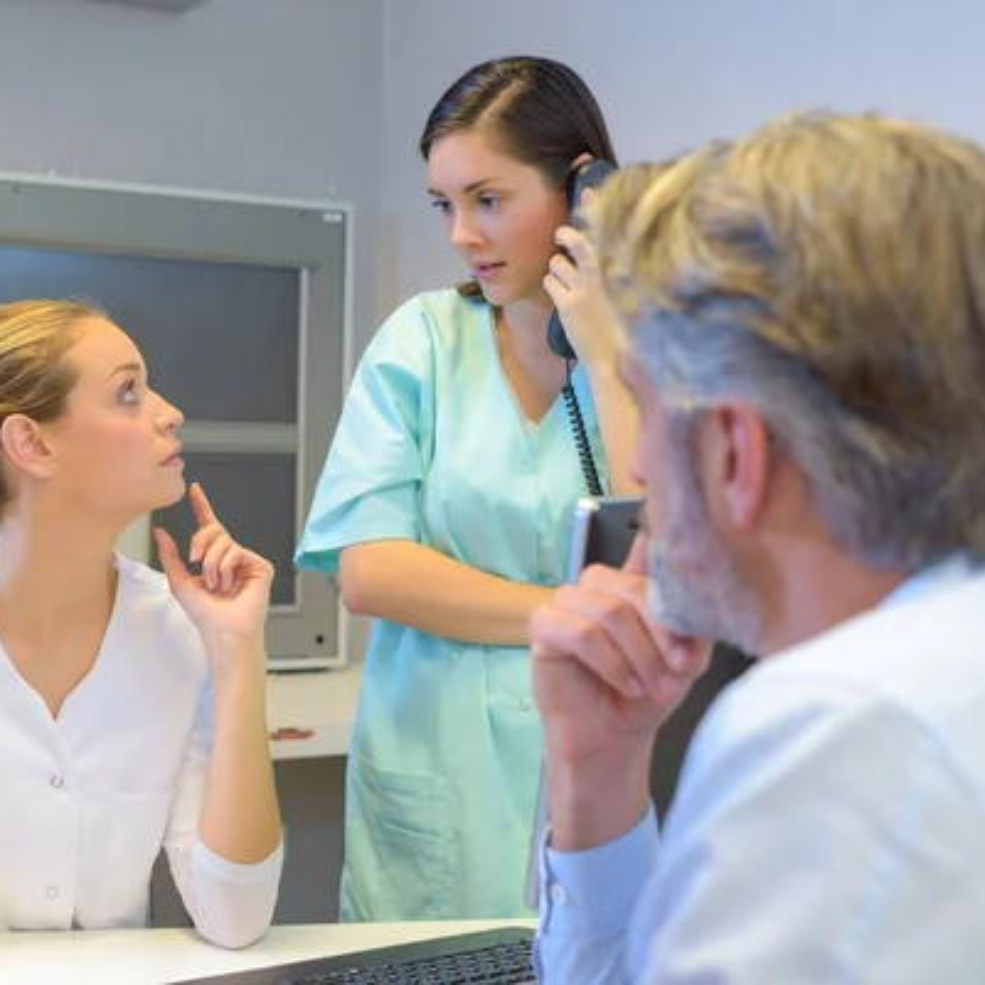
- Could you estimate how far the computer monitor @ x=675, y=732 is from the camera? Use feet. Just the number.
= 6.4
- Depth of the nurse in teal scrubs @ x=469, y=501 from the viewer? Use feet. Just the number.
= 8.4
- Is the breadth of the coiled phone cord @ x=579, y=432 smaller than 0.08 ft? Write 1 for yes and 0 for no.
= 1
